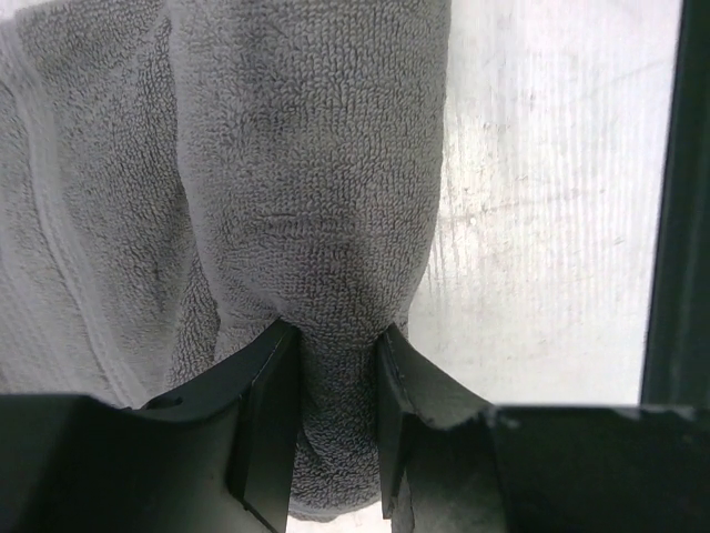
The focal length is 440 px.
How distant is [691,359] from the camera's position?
21.6 cm

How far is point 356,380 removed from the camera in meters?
0.126

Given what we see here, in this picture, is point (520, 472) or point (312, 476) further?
point (312, 476)

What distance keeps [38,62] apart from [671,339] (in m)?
0.287

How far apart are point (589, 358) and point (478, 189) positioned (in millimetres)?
103

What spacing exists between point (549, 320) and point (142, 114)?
0.612 ft

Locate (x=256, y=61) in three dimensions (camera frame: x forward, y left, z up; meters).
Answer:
(0.110, 0.024, 0.053)

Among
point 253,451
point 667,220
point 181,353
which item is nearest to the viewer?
point 253,451

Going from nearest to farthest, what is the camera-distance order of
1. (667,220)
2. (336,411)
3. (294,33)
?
1. (294,33)
2. (336,411)
3. (667,220)

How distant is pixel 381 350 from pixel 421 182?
4.8 centimetres

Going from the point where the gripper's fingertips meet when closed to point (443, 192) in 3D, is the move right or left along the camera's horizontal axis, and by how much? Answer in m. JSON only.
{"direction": "right", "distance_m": 0.042}

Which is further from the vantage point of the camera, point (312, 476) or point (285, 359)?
point (312, 476)

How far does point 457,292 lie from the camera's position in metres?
0.191

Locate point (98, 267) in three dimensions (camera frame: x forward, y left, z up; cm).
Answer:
(15.9, 9.3, 0.2)

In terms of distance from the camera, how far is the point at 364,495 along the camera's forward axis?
13.7 centimetres

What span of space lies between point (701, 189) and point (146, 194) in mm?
230

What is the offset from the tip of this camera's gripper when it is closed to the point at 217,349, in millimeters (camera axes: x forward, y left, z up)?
(3, 42, -10)

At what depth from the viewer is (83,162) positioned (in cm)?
14.8

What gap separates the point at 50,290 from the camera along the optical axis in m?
0.160

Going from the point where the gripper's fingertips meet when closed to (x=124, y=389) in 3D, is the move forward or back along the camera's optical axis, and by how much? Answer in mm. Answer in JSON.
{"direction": "forward", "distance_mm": 22}

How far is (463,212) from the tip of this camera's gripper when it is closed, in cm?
7.2

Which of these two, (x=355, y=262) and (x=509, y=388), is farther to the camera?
(x=509, y=388)

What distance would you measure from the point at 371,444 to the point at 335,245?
0.202ft

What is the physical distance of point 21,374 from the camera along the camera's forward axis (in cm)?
16.9

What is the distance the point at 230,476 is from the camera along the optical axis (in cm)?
6.4

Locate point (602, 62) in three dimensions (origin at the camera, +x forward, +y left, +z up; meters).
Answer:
(0.170, -0.099, 0.082)

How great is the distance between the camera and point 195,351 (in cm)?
15.7
